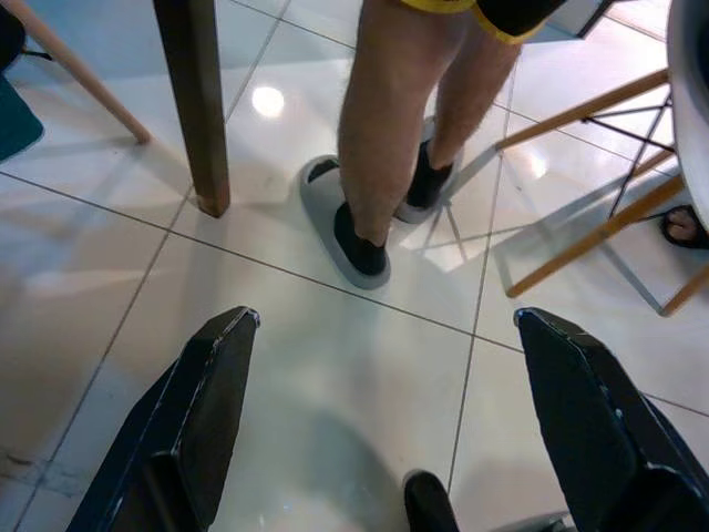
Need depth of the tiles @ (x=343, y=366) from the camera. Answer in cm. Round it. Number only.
77
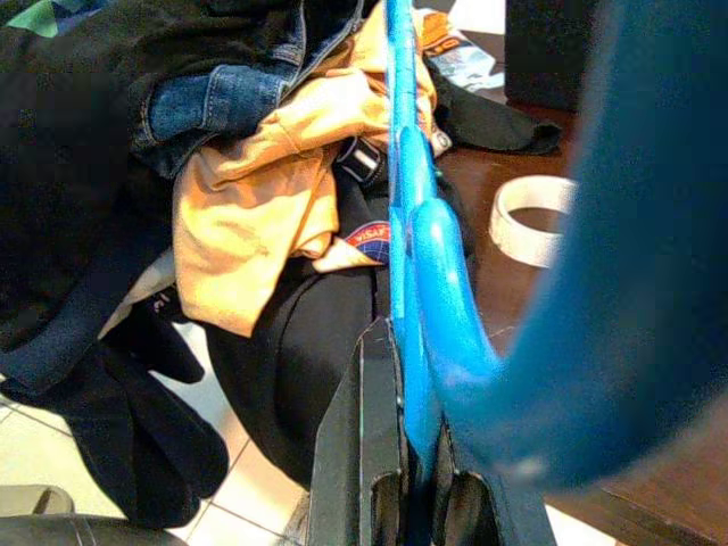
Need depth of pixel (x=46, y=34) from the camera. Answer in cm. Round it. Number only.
26
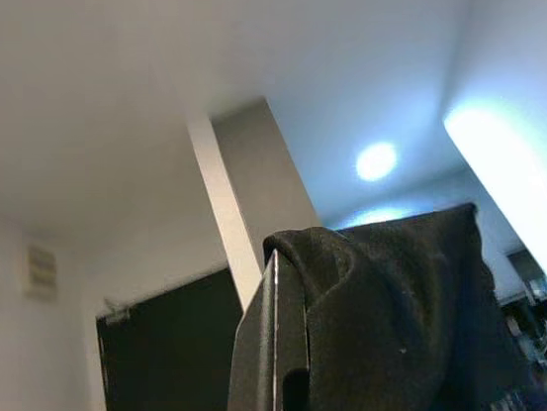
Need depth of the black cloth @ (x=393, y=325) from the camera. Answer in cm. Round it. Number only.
8
